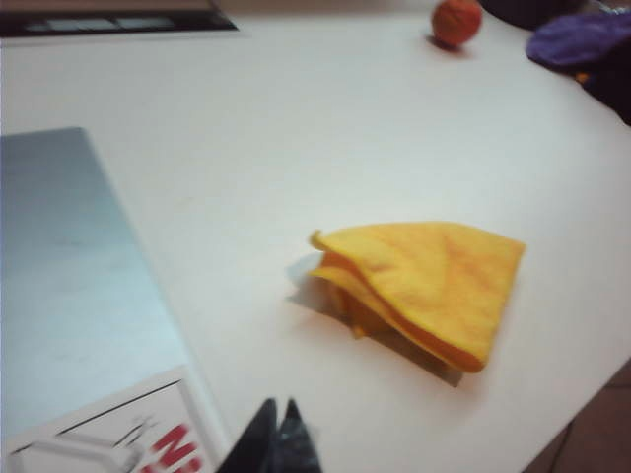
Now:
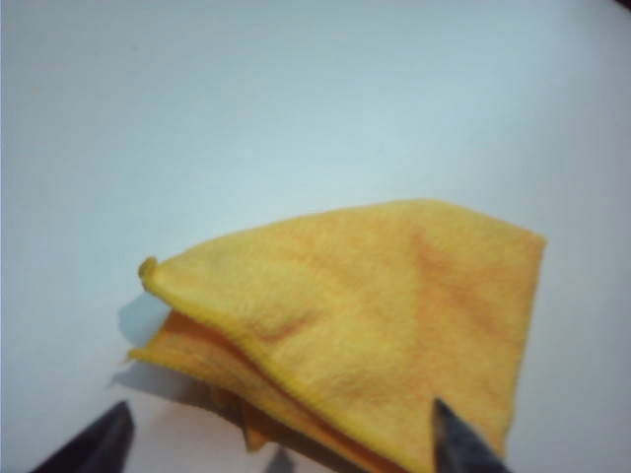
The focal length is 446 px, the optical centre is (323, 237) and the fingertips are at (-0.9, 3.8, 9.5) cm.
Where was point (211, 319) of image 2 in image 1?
[346, 255]
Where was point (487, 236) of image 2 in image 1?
[488, 241]
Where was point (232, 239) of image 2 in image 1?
[349, 228]
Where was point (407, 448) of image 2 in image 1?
[439, 331]
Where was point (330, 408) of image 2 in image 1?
[399, 306]
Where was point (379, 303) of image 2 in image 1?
[424, 266]
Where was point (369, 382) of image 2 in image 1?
[419, 300]
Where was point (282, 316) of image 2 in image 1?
[376, 261]
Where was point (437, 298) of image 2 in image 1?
[457, 269]
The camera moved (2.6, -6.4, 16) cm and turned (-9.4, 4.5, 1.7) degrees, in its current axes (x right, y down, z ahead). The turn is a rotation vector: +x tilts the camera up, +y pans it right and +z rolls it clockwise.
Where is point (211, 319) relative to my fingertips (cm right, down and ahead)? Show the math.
In image 1: (346, 255)
Lens distortion: small
With the camera's turn undone = (346, 255) rotated by (9.4, -4.5, -1.7) degrees = (310, 181)
Parallax in y = 181 - 319 = -138 px
Pixels from centre = 181 - 237 = -56 px
Depth = (focal length * move down - pixels from centre * move ahead) / parallax = (446 * (-6.4) - (-56) * 16) / (-138) = (-2854.4 - (-896)) / (-138) = -1958.4 / (-138) = 14.2 cm
Right of the camera = (x - centre x) * depth / focal length = (211 - 323) * 14.2 / 446 = -3.6 cm
Down from the camera = (y - centre y) * depth / focal length = (319 - 237) * 14.2 / 446 = 2.6 cm
Offset = (right, down, depth) - fingertips = (-3.6, 2.6, 14.2) - (-0.9, 3.8, 9.5) = (-2.7, -1.2, 4.7) cm
Between the fingers? no
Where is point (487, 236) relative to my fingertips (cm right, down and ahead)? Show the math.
In image 1: (488, 241)
Lens distortion: small
With the camera's turn undone = (488, 241) rotated by (9.4, -4.5, -1.7) degrees = (450, 164)
Parallax in y = 164 - 236 = -72 px
Pixels from centre = 164 - 237 = -73 px
Depth = (focal length * move down - pixels from centre * move ahead) / parallax = (446 * (-6.4) - (-73) * 16) / (-72) = (-2854.4 - (-1168)) / (-72) = -1686.4 / (-72) = 23.4 cm
Right of the camera = (x - centre x) * depth / focal length = (487 - 323) * 23.4 / 446 = 8.6 cm
Down from the camera = (y - centre y) * depth / focal length = (236 - 237) * 23.4 / 446 = -0.1 cm
Offset = (right, down, depth) - fingertips = (8.6, -0.1, 23.4) - (-0.9, 3.8, 9.5) = (9.5, -3.9, 13.9) cm
Between the fingers? no
